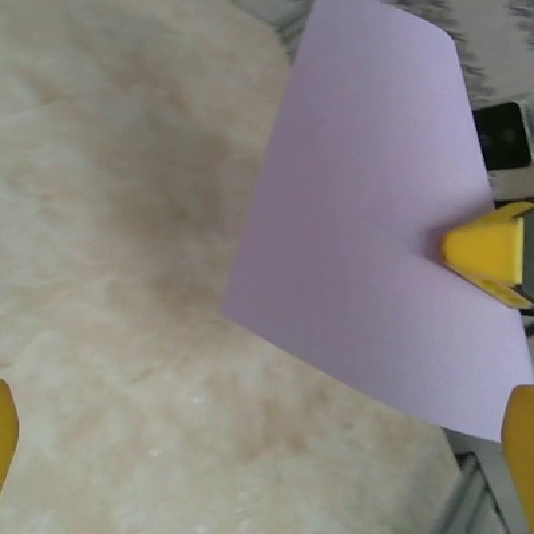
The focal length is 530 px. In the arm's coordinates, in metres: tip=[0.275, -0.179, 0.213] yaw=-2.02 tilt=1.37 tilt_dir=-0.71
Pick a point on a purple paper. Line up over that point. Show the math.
Purple paper: pixel (372, 169)
Going straight down, the gripper lands: left of the picture
Error right in the picture ≈ 0.094 m
Error up in the picture ≈ 0.159 m
Picture right, in the arm's axes = (cos(yaw), sin(yaw)) = (cos(-2.02), sin(-2.02)) = (-0.434, -0.901)
Picture up, in the arm's axes = (-sin(yaw), cos(yaw)) = (0.901, -0.434)
Move = error right × picture right + error up × picture up = 0.094 × (-0.434, -0.901) + 0.159 × (0.901, -0.434) = (0.102, -0.154) m
New position = tip + move = (0.275, -0.179) + (0.102, -0.154) = (0.377, -0.333) m
Distance to move = √(0.102² + (-0.154)²) = 0.185 m
Lined up already (within 0.02 m)? 0.185 ≥ 0.02, so no
